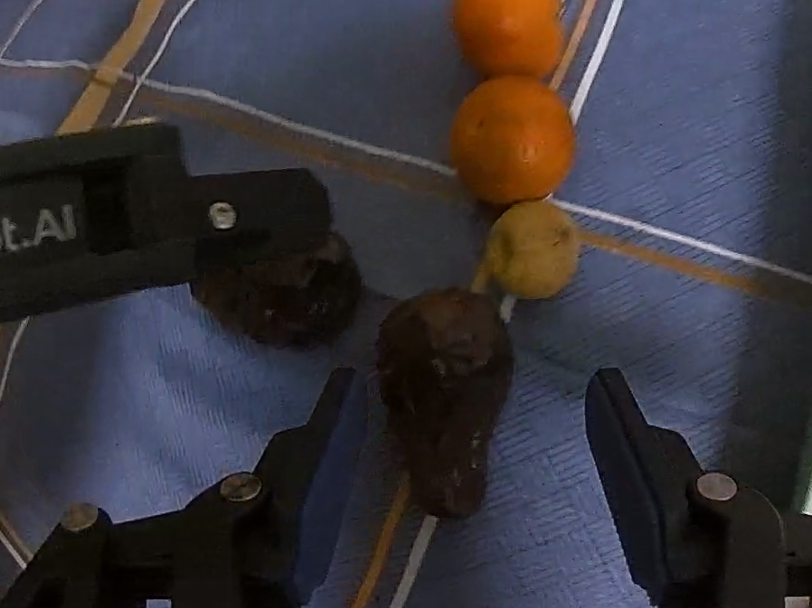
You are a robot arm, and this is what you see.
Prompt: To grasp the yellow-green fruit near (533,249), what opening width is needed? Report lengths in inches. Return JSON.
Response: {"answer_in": 1.0}

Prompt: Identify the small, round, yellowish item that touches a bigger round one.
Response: A lemon or lime-like fruit

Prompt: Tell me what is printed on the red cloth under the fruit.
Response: The cloth is blue, with stripes

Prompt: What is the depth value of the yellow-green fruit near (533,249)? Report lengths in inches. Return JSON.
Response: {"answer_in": 5.4}

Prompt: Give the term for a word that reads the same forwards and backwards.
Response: A palindrome

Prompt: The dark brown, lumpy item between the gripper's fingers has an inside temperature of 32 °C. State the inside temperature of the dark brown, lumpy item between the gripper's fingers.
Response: 32 °C

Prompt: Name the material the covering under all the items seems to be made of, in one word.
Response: Fabric

